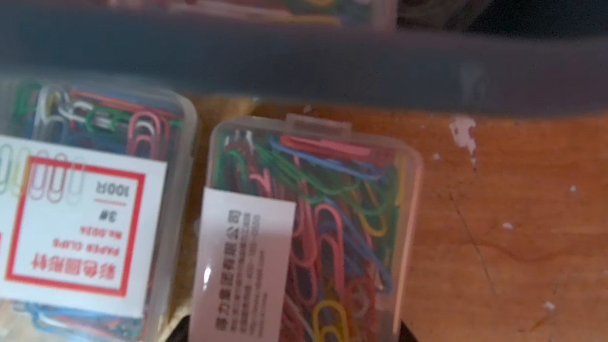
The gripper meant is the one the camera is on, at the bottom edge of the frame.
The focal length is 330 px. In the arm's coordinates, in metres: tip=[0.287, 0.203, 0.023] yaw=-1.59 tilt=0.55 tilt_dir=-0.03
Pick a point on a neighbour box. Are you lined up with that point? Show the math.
Neighbour box: at (60, 224)
Where the gripper would land: (293, 318)
Error right in the image: about -0.058 m
Error up in the image: about 0.031 m
Image right, in the arm's axes = (cos(yaw), sin(yaw)) = (cos(-1.59), sin(-1.59)) = (-0.019, -1.000)
Image up, in the arm's axes = (-sin(yaw), cos(yaw)) = (1.000, -0.019)
Move = error right * image right + error up * image up = -0.058 * (-0.019, -1.000) + 0.031 * (1.000, -0.019) = (0.032, 0.057) m
New position = tip + move = (0.287, 0.203) + (0.032, 0.057) = (0.319, 0.260) m
Length of the move = sqrt(0.032^2 + 0.057^2) = 0.065 m
Lined up (within 0.02 m)? 0.065 >= 0.02, so no
